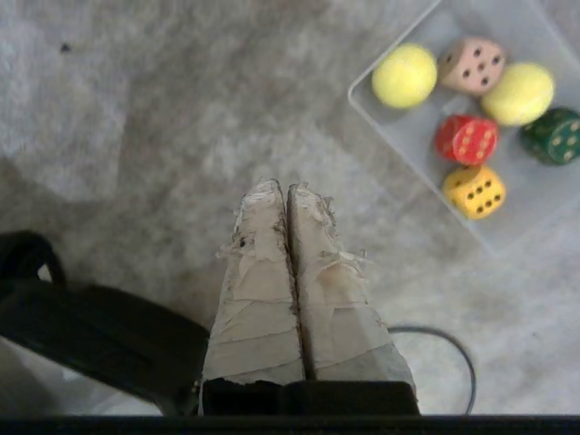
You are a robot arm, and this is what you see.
Question: how far away is the dark green dice seen at (x=556, y=138) from the camera in this shot
Answer: The dark green dice seen at (x=556, y=138) sits about 0.407 meters away.

Question: From this photo, how wide is the yellow dice seen at (x=473, y=188)?
Answer: It's about 0.054 meters across.

Question: Estimate depth: the red dice seen at (x=467, y=133).
Answer: The red dice seen at (x=467, y=133) sits about 0.412 meters away.

